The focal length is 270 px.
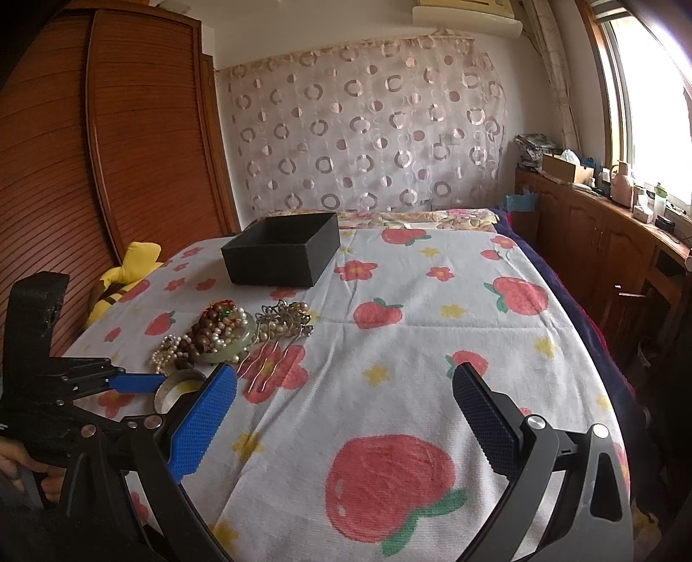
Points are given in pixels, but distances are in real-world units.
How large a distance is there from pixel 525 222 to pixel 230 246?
72.27 inches

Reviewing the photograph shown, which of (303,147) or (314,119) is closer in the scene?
(314,119)

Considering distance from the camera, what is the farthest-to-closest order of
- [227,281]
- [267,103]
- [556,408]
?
[267,103] → [227,281] → [556,408]

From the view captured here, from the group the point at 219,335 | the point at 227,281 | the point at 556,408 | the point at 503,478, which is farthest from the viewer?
the point at 227,281

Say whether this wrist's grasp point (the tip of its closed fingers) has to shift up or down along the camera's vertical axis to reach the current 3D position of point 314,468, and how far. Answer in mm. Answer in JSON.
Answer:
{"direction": "down", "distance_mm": 72}

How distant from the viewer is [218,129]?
6.055 feet

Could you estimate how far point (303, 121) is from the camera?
5.932 feet

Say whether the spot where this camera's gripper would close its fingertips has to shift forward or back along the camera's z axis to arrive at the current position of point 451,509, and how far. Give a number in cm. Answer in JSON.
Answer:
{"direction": "back", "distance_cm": 2.7}

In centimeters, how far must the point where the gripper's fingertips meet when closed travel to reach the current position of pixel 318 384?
7.8

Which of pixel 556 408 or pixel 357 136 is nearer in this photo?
pixel 556 408

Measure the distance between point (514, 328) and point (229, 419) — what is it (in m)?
0.26

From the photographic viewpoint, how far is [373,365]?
20.7cm

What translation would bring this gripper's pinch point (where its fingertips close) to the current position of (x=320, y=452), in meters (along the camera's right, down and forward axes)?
(-0.016, 0.066, 0.018)

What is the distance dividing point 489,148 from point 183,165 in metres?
2.08

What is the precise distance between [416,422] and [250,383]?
13.3 centimetres

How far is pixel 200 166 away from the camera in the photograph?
1119mm

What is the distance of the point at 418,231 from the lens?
440 millimetres

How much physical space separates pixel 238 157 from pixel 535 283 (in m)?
2.43

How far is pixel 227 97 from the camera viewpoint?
1716 mm

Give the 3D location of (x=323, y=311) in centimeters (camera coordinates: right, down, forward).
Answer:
(-2.2, 2.1, 27.7)

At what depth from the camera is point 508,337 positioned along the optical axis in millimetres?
208

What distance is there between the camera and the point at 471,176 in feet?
5.90

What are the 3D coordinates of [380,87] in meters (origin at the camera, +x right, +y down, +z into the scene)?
(0.272, -1.540, 1.573)

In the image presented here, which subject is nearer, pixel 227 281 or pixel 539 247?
pixel 227 281

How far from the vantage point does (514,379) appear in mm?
169

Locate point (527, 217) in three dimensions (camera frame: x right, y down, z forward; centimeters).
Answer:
(124.4, -50.3, 145.6)

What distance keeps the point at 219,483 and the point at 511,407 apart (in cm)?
17.1
